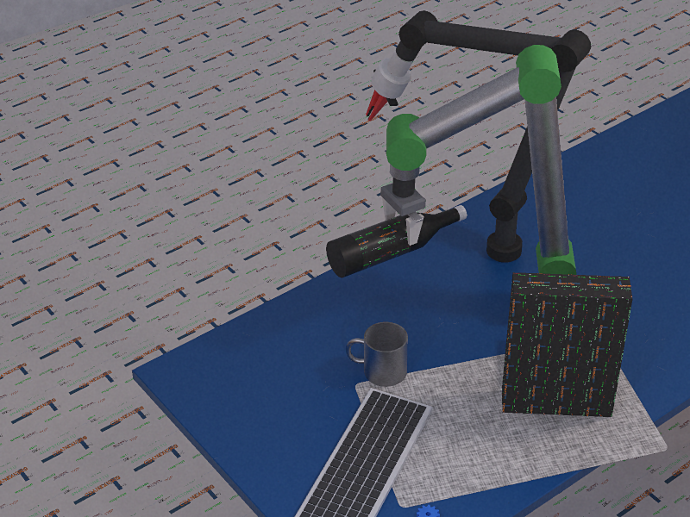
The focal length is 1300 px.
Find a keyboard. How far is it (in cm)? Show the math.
Position in the image: (366, 457)
Edge pixels: (336, 445), (394, 479)
Apparent span = √((394 - 336)² + (479 - 445)²) = 67 px
Physical span ≈ 13.0 cm
Depth = focal length × physical span / apparent span = 1300 × 13.0 / 67 = 252.2 cm
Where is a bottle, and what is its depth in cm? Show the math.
Position in the image: (385, 241)
Edge pixels: (328, 262), (465, 211)
Apparent span = √((465 - 328)² + (262 - 211)²) = 146 px
Physical span ≈ 30.8 cm
Depth = focal length × physical span / apparent span = 1300 × 30.8 / 146 = 274.2 cm
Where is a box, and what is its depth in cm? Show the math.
Position in the image: (565, 344)
Edge pixels: (506, 341), (623, 348)
Apparent span = √((623 - 506)² + (348 - 341)²) = 117 px
Physical span ≈ 21.4 cm
Depth = focal length × physical span / apparent span = 1300 × 21.4 / 117 = 237.8 cm
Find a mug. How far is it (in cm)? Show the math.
Position in the image: (383, 353)
Edge pixels: (376, 323), (376, 384)
Apparent span = 384 - 323 = 61 px
Physical span ≈ 12.1 cm
Depth = focal length × physical span / apparent span = 1300 × 12.1 / 61 = 257.9 cm
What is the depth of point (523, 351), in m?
2.41
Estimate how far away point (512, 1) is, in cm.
539.1
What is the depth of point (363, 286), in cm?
281.1
